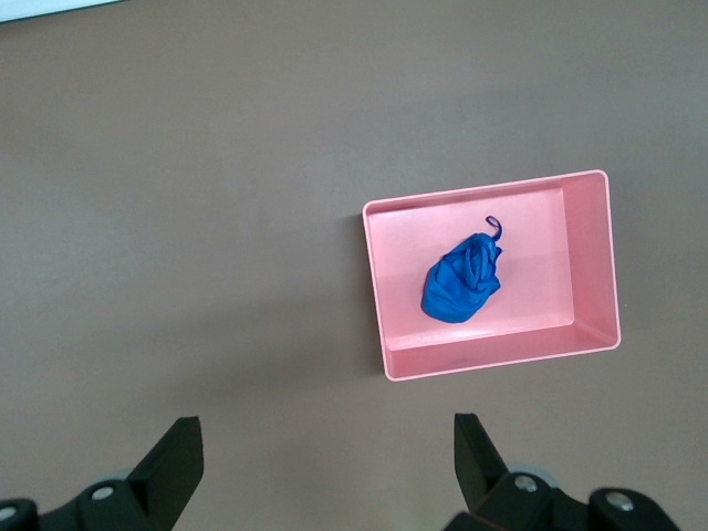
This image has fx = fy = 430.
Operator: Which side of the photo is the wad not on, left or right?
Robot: left
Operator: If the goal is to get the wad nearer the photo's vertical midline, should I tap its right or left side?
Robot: right
